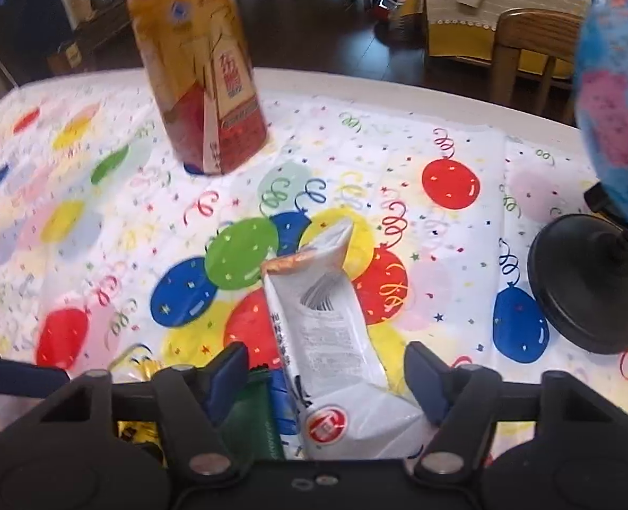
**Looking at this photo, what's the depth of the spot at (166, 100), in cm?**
22.8 cm.

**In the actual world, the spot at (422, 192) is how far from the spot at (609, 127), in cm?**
14.8 cm.

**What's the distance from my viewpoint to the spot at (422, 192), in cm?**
24.9 cm.

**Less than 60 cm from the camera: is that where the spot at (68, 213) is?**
Yes.

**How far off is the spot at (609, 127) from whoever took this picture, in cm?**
10.5 cm.

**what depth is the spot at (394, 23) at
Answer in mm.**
1825 mm.

